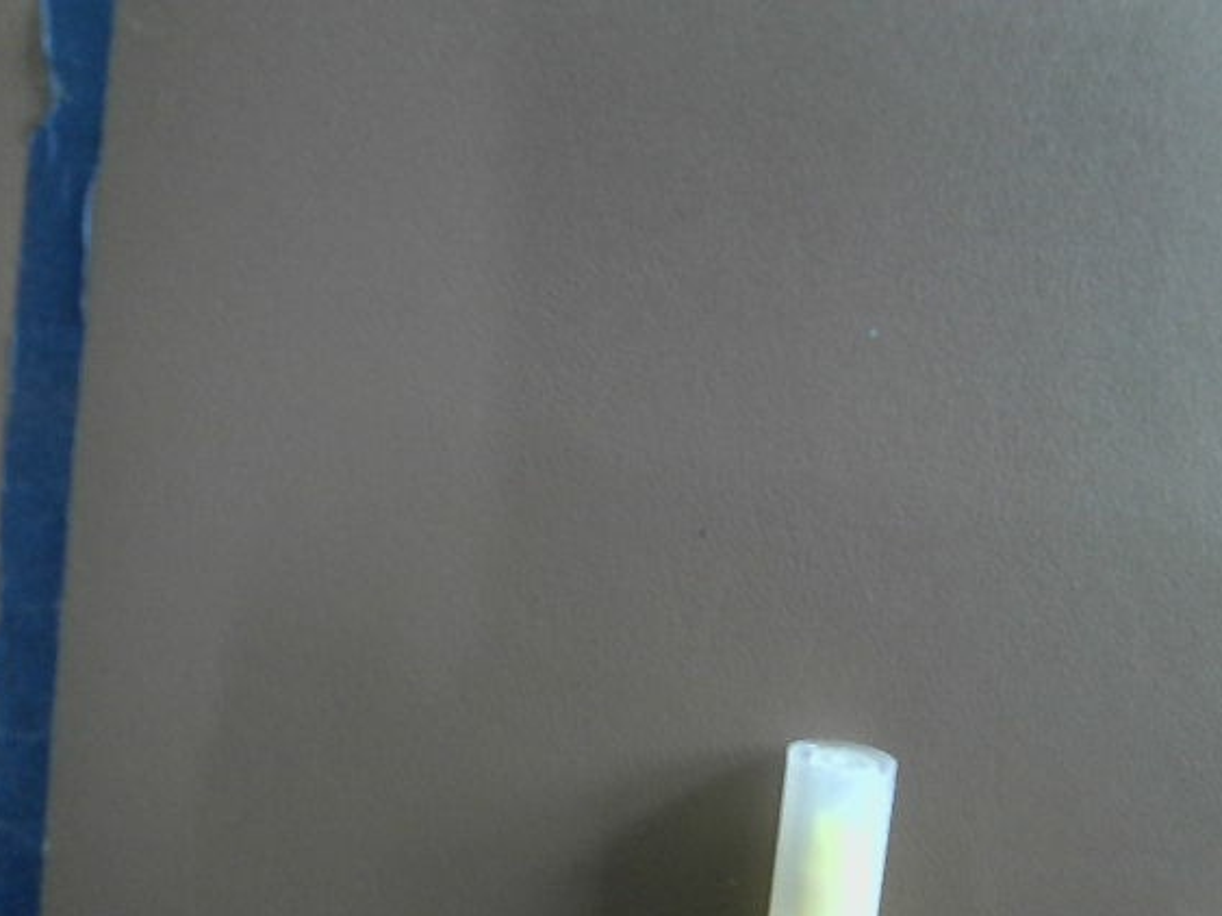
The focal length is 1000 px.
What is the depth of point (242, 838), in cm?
14.9
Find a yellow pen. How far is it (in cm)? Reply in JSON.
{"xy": [836, 797], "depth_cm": 14.1}
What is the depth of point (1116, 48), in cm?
14.3
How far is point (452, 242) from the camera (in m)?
0.143
